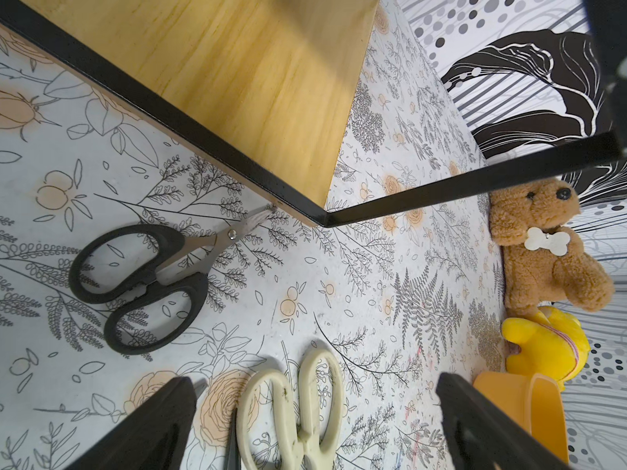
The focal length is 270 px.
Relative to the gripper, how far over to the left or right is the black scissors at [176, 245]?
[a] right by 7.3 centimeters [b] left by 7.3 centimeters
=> [b]
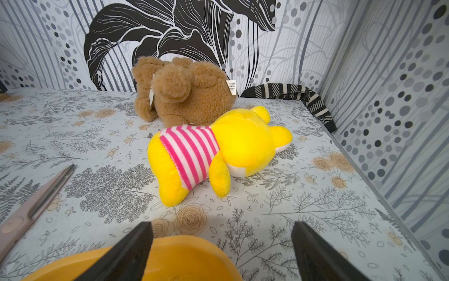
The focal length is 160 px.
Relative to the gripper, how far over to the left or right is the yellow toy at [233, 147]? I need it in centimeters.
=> right by 1.2 centimeters
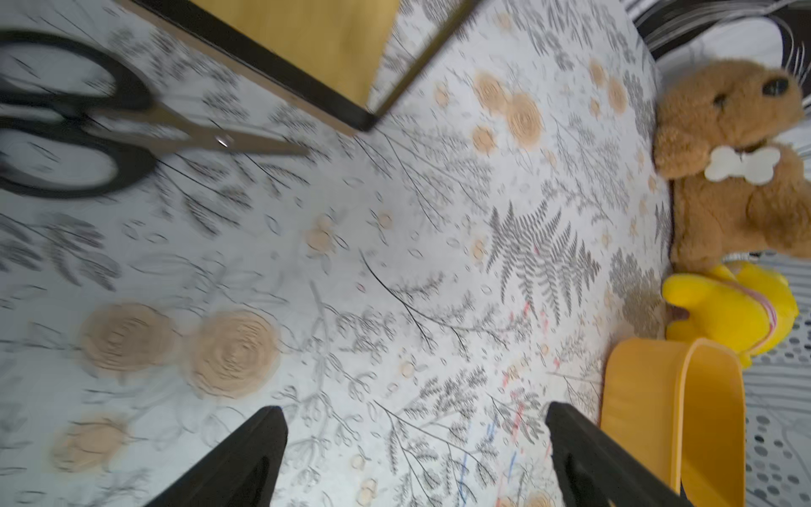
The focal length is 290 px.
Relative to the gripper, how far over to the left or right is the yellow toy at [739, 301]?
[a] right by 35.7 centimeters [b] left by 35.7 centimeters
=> [a]
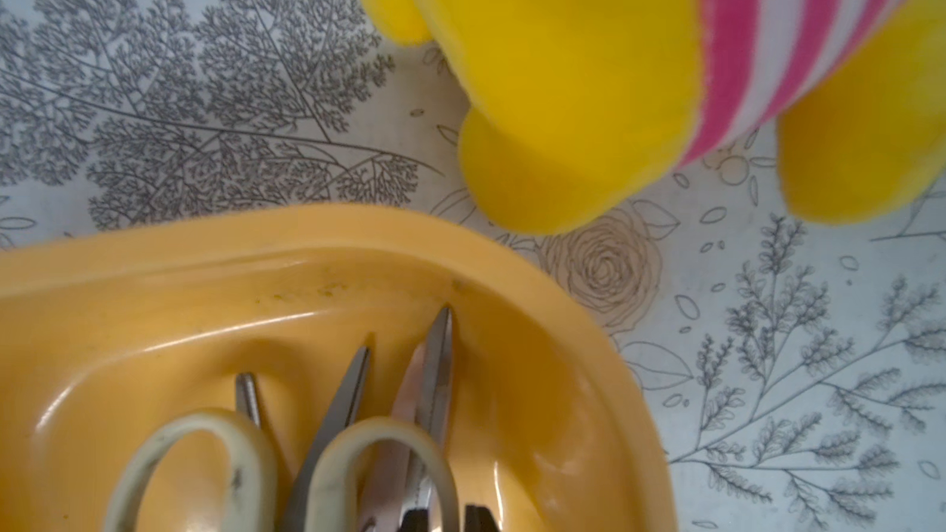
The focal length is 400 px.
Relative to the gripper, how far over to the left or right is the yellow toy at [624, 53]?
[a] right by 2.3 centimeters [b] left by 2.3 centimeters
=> [a]
